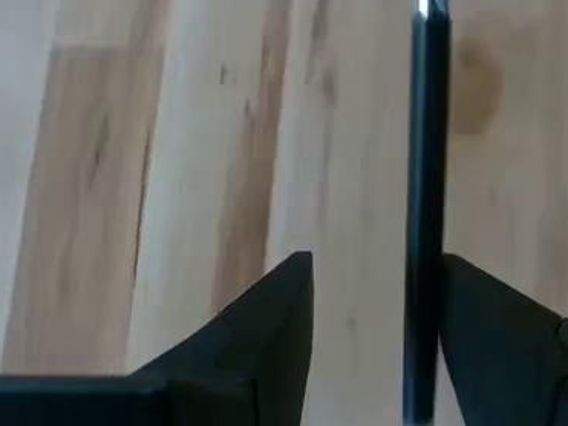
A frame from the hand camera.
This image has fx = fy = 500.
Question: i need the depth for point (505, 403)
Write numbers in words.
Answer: Three inches.

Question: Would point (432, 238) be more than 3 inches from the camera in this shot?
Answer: Yes.

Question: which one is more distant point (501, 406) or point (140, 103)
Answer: Point (140, 103).

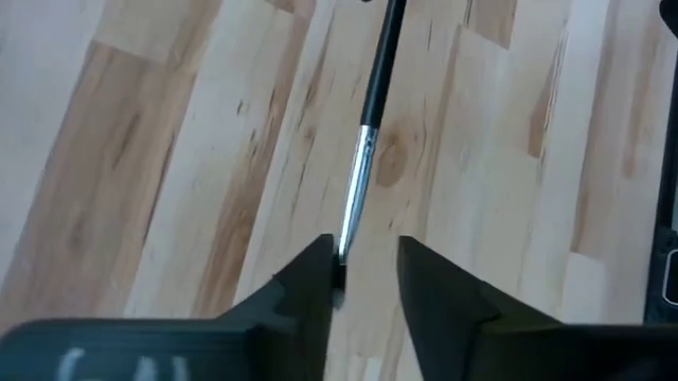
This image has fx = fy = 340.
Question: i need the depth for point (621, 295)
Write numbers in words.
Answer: Ten inches.

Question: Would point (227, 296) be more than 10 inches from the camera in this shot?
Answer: No.

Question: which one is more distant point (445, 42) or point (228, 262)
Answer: Point (445, 42).

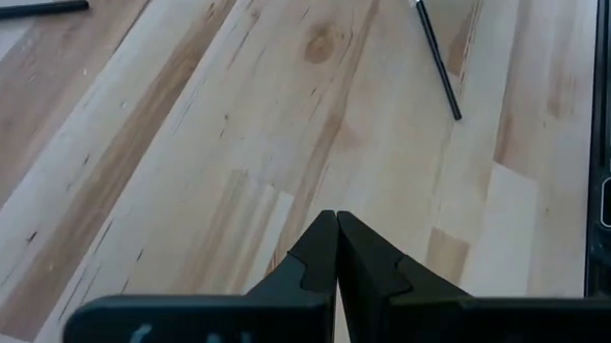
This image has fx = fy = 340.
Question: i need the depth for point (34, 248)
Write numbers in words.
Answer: Six inches.

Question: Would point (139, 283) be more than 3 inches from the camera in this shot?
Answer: Yes.

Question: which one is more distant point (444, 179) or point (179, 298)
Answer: Point (444, 179).

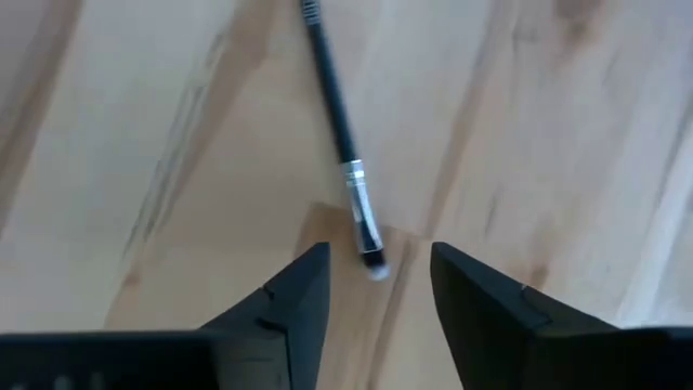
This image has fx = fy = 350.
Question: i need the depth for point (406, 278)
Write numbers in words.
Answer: Five inches.

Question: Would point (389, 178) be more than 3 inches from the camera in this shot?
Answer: Yes.

